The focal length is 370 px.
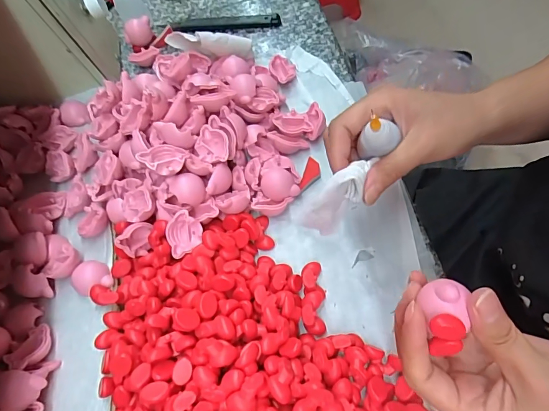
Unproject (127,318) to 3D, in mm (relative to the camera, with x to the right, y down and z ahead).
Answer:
(-109, 86, 292)

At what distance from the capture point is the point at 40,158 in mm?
384

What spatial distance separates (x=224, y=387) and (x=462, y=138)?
0.22 m

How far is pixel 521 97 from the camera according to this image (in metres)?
0.24

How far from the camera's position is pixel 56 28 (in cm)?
37.6

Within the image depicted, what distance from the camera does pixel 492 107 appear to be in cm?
23.9

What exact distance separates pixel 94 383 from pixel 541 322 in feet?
1.06

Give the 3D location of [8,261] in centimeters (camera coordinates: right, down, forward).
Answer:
(-21.4, 4.6, 32.8)

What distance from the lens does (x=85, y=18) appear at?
43.6 cm

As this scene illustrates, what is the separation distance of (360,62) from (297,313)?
1.16 meters

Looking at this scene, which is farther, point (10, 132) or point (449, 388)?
point (10, 132)

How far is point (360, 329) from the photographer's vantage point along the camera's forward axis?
264mm

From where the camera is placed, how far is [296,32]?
44.1cm

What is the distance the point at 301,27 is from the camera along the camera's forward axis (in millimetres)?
442

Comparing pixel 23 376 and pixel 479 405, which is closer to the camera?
pixel 479 405

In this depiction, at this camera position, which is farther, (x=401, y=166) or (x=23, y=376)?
(x=23, y=376)

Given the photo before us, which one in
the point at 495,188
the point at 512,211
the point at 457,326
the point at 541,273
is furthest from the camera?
the point at 495,188

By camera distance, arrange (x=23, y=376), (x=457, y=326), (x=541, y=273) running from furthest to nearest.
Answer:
1. (x=23, y=376)
2. (x=541, y=273)
3. (x=457, y=326)

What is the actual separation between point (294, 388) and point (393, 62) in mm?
1176

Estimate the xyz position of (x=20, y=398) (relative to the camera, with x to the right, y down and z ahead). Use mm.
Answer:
(-170, 131, 268)

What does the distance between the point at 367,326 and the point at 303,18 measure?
14.44 inches

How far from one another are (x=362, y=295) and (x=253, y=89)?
0.689 ft

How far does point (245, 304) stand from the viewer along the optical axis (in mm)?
266
